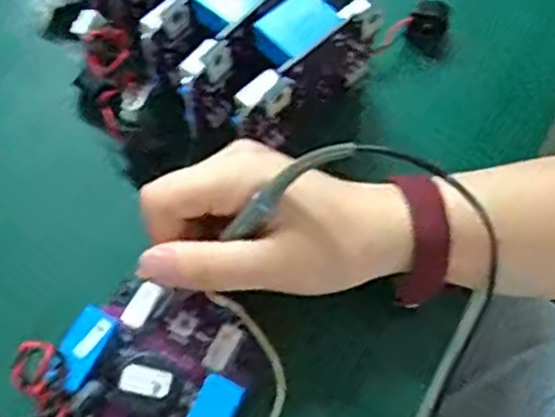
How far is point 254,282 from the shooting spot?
1.070 feet

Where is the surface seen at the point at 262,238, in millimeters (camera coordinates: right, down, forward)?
(-7, 12, 322)

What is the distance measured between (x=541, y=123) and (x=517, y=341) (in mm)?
259

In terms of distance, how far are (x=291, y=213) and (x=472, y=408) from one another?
0.33 meters

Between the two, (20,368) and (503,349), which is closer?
(20,368)

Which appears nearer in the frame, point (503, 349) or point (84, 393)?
point (84, 393)

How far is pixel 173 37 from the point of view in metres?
0.36

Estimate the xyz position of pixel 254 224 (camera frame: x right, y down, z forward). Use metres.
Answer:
(-0.010, 0.006, 0.320)

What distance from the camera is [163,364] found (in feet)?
1.16

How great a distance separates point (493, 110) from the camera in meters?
0.76

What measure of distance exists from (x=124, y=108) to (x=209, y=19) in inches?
2.81

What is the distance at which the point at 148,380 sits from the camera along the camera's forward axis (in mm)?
329

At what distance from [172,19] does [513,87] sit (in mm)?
478

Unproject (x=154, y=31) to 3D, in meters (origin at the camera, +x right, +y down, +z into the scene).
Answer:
(-0.062, -0.089, 0.357)

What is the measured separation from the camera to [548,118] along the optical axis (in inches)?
29.14

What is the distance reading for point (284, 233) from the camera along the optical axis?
321 millimetres

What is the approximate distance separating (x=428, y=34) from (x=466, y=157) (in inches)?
14.83

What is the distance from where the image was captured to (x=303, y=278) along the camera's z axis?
1.083 feet

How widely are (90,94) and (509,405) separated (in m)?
0.39

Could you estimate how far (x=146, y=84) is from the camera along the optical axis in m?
0.39
